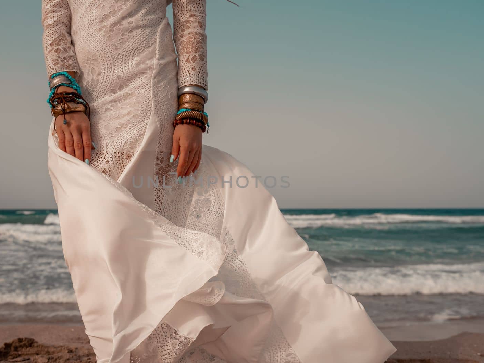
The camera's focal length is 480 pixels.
Report the depth value at the bracelet stack at (66,97). (in inches) Just the number.
41.2

The bracelet stack at (66,97) is how far from the brown beaded bracelet at (190,122), in inches? Just the number.
10.9

Need depth of the brown beaded bracelet at (190,122) from the camera. (in inches) Just the number.
43.6

What depth does the camera see the turquoise beaded bracelet at (64,84) at, in inches? Just the number.
42.0

